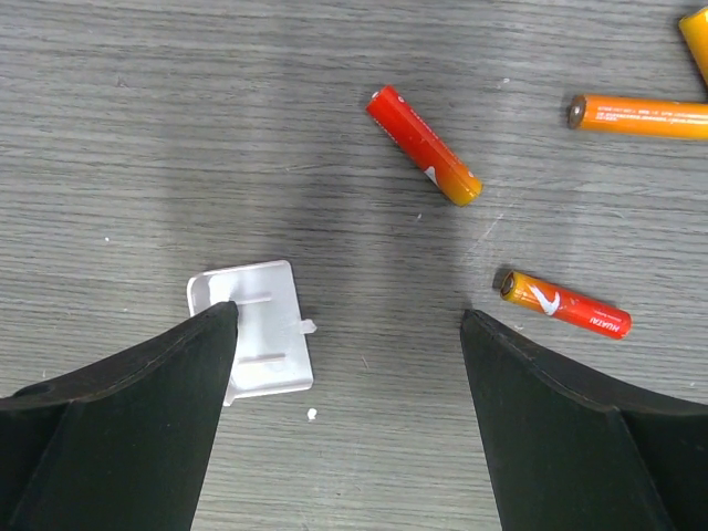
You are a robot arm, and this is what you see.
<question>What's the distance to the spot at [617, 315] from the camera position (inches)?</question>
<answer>Somewhere near 5.6 inches.</answer>
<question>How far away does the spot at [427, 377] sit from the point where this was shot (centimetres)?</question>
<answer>Looks like 15.9 centimetres.</answer>
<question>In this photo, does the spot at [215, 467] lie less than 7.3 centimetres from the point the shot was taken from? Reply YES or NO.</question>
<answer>NO</answer>
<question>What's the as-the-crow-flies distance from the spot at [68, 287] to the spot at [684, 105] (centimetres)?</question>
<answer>~20.7 centimetres</answer>
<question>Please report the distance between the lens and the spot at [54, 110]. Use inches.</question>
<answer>About 5.4 inches from the camera.</answer>
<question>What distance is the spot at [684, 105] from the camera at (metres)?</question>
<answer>I'd say 0.125 metres.</answer>
